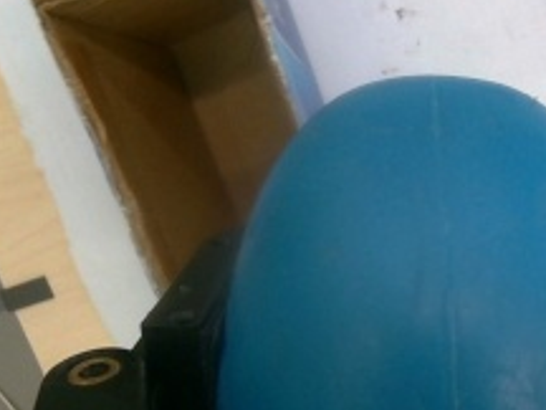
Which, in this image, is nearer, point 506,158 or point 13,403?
point 506,158

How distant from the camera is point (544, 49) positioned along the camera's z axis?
36.8 cm

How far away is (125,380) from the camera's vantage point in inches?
2.78

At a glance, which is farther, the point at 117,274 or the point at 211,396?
the point at 117,274

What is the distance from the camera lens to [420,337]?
0.205 ft

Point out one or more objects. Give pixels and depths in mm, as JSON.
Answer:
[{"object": "blue bottle", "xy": [438, 304], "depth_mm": 64}]

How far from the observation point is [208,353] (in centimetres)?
7.6

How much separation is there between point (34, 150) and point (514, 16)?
0.378 m

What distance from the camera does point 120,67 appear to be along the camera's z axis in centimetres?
32.4

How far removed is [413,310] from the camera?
64mm

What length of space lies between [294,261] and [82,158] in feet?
1.359

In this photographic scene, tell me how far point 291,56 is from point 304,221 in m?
0.239

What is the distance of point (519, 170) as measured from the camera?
7.4 cm

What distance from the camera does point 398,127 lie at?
0.264 feet

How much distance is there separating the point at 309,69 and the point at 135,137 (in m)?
0.131

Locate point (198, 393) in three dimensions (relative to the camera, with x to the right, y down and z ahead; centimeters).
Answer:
(-1.0, 2.5, 7.5)

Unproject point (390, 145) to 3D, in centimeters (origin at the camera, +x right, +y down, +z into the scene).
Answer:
(1.7, -0.9, 7.8)
